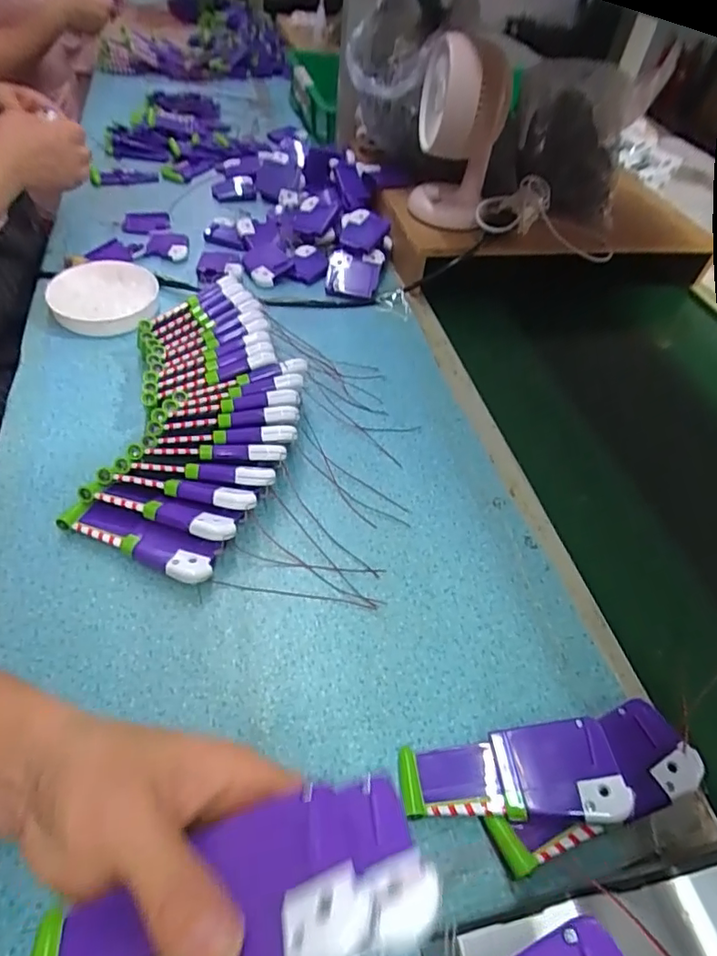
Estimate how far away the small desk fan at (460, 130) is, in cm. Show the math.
Opposite edges: (478, 37), (443, 230)
Physical size ≈ 23.2 cm
Size in the image = sqrt((478 - 443)^2 + (230 - 37)^2) = 196 px
Focal length ≈ 540 px
Depth = focal length * physical size / size in the image = 540 * 23.2 / 196 = 63.9 cm
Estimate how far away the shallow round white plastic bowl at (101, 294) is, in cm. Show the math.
Opposite edges: (44, 299), (159, 299)
Physical size ≈ 12.2 cm
Size in the image = 159 - 44 = 115 px
Depth = focal length * physical size / size in the image = 540 * 12.2 / 115 = 57.3 cm
